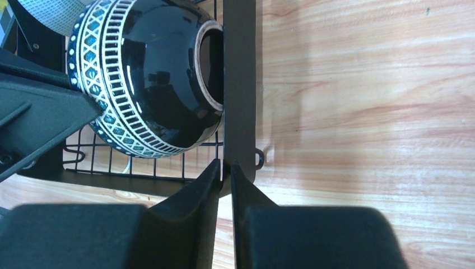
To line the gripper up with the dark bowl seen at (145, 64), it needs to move 4cm to the left.
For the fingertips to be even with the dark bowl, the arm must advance 2cm.
